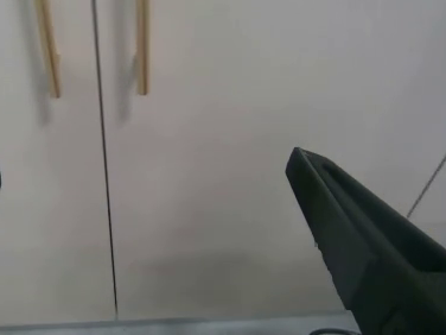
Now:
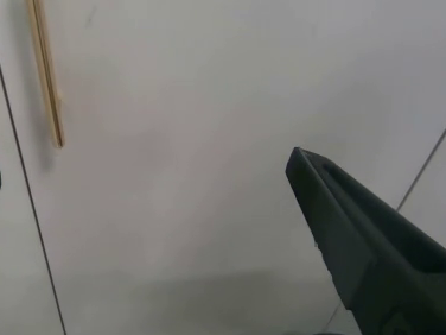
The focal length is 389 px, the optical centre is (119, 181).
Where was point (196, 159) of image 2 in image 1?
[252, 113]
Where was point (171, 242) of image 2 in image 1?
[221, 196]
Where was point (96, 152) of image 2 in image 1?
[166, 104]
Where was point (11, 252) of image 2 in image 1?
[77, 202]
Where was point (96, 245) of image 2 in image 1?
[154, 197]
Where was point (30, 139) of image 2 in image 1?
[111, 90]
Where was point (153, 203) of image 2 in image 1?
[210, 156]
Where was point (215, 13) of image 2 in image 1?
out of view
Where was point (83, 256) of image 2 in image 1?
[140, 207]
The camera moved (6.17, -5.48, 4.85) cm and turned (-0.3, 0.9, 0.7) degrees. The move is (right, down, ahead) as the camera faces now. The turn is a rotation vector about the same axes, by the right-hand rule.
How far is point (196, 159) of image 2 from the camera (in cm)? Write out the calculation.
Match in image 1: (252, 113)
Lens distortion: small
Corrected for the turn = (252, 113) rotated by (0.3, -0.9, -0.7) degrees = (244, 110)
Shift in y = 110 - 159 = -49 px
Pixels from centre = 110 - 181 = -71 px
Depth = (focal length * move down - pixels from centre * move ahead) / shift = (389 * (-5.48) - (-71) * 4.85) / (-49) = (-2131.72 - (-344.35)) / (-49) = -1787.37 / (-49) = 36.5 cm
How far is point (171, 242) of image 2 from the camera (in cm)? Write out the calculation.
Match in image 1: (221, 196)
Lens distortion: small
Corrected for the turn = (221, 196) rotated by (0.3, -0.9, -0.7) degrees = (215, 193)
Shift in y = 193 - 242 = -49 px
Pixels from centre = 193 - 181 = 12 px
Depth = (focal length * move down - pixels from centre * move ahead) / shift = (389 * (-5.48) - 12 * 4.85) / (-49) = (-2131.72 - 58.2) / (-49) = -2189.92 / (-49) = 44.7 cm
